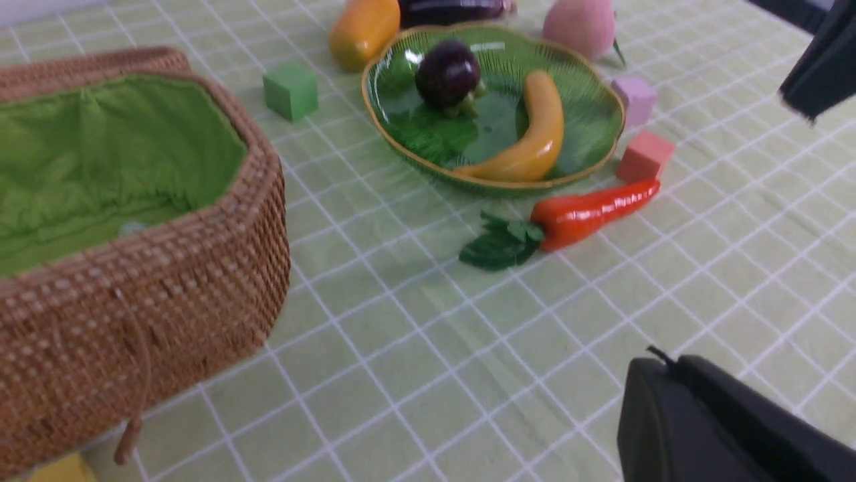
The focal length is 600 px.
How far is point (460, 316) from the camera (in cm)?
46.4
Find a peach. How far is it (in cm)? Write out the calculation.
Position in the image: (578, 27)
Edge pixels: (542, 30), (614, 30)
Size in pixels = 614 - 542 = 72 px
Physical size: about 7.9 cm
Distance = focal length * physical size / size in pixels = 600 * 7.9 / 72 = 65.8 cm
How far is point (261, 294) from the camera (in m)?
0.371
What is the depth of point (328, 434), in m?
0.382
